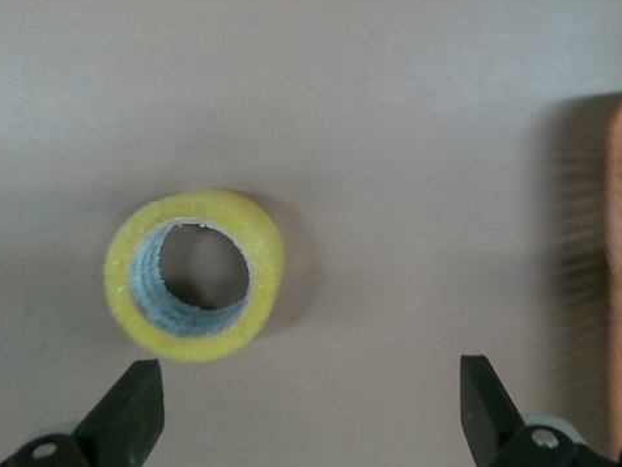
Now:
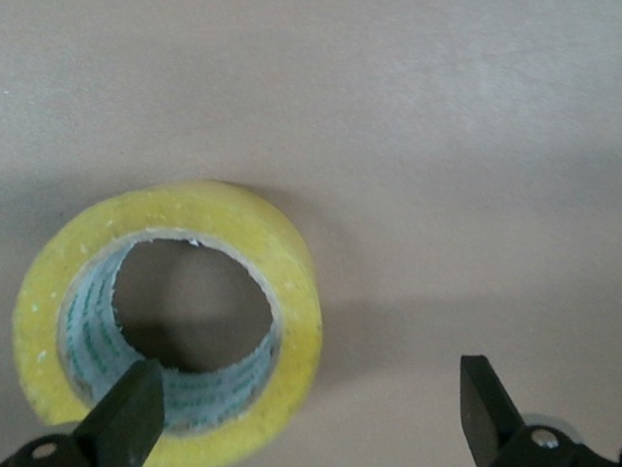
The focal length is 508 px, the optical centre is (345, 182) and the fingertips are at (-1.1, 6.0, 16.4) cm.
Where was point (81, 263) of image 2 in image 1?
[140, 238]
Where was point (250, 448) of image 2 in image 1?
[237, 345]
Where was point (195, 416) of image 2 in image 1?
[206, 328]
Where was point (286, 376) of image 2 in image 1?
[257, 305]
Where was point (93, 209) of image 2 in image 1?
[145, 207]
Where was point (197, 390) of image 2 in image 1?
[209, 317]
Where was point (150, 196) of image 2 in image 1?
[177, 199]
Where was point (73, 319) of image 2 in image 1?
[136, 270]
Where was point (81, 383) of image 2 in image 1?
[141, 307]
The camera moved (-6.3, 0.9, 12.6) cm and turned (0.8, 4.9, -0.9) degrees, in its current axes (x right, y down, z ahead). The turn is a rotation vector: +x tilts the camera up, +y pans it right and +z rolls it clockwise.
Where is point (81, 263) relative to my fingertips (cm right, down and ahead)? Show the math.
Match in image 1: (140, 238)
Lens distortion: small
Without the rotation = (140, 238) rotated by (-0.8, -4.9, 0.9) degrees = (86, 244)
Disparity in y = 244 - 263 = -19 px
Pixels from centre = 244 - 182 = 62 px
Depth = (focal length * move down - pixels from centre * move ahead) / disparity = (508 * 0.9 - 62 * 12.6) / (-19) = (457.2 - 781.2) / (-19) = -324 / (-19) = 17.1 cm
Right of the camera = (x - centre x) * depth / focal length = (81 - 345) * 17.1 / 508 = -8.9 cm
Down from the camera = (y - centre y) * depth / focal length = (263 - 182) * 17.1 / 508 = 2.7 cm
From the fingertips = (right, down, depth) - fingertips = (-8.9, 2.7, 17.1) - (-1.1, 6.0, 16.4) = (-7.8, -3.3, 0.7) cm
Would closing now pinch that exact spot? no
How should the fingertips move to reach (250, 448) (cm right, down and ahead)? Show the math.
Match in image 1: (237, 345)
Lens distortion: small
Without the rotation = (237, 345) rotated by (-0.8, -4.9, 0.9) degrees = (187, 355)
Disparity in y = 355 - 448 = -93 px
Pixels from centre = 355 - 182 = 173 px
Depth = (focal length * move down - pixels from centre * move ahead) / disparity = (508 * 0.9 - 173 * 12.6) / (-93) = (457.2 - 2179.8) / (-93) = -1722.6 / (-93) = 18.5 cm
Right of the camera = (x - centre x) * depth / focal length = (250 - 345) * 18.5 / 508 = -3.5 cm
Down from the camera = (y - centre y) * depth / focal length = (448 - 182) * 18.5 / 508 = 9.7 cm
From the fingertips = (right, down, depth) - fingertips = (-3.5, 9.7, 18.5) - (-1.1, 6.0, 16.4) = (-2.4, 3.7, 2.1) cm
Would closing now pinch that exact spot? no
